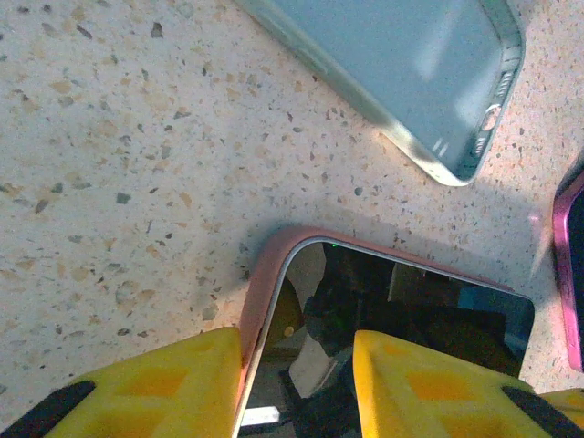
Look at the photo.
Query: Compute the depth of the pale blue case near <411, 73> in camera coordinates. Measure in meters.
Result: 0.126 m
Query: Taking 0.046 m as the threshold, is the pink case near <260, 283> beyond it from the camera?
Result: yes
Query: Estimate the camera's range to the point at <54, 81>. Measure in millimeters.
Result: 74 mm
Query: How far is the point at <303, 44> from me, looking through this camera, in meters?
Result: 0.095 m
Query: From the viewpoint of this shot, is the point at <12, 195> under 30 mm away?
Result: no
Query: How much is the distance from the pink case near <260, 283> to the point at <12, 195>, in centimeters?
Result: 6.0 cm
